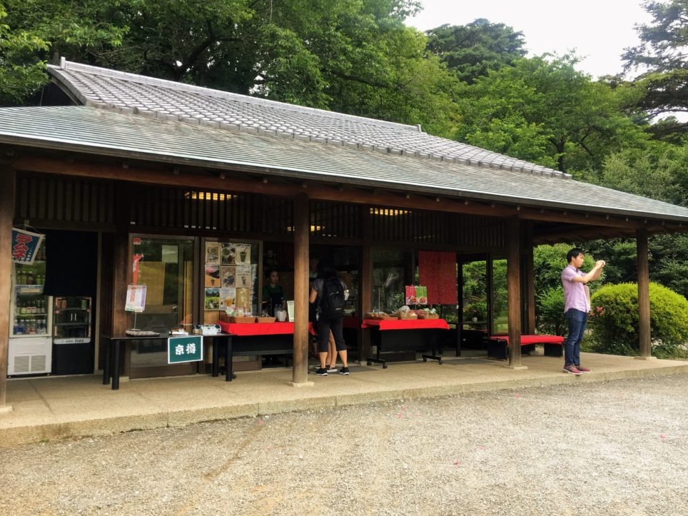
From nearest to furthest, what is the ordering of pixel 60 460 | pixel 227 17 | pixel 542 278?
pixel 60 460
pixel 542 278
pixel 227 17

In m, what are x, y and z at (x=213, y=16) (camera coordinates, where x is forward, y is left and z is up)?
(19.81, 4.62, 8.51)

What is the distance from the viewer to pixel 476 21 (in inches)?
1385

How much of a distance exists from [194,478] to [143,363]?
13.6 feet

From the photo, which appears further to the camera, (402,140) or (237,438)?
(402,140)

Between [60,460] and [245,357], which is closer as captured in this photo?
[60,460]

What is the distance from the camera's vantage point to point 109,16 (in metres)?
18.7

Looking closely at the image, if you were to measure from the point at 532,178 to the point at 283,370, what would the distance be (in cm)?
612

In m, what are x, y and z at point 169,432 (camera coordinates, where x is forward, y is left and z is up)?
(5.49, 1.72, -1.72)

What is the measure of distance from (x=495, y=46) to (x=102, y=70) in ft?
94.5

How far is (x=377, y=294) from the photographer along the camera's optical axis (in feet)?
33.7

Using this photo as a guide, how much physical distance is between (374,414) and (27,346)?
199 inches

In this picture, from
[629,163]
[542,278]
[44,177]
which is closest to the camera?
[44,177]

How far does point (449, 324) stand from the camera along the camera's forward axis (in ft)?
38.2

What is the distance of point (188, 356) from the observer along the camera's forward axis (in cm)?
745

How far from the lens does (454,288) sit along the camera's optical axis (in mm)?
11224

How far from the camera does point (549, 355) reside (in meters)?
11.3

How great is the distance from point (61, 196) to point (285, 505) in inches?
230

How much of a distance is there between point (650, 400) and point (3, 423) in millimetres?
7547

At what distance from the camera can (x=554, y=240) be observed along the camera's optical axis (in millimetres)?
12768

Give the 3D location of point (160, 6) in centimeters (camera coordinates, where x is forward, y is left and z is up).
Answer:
(1897, 618, 848)

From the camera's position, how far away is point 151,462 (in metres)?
4.52
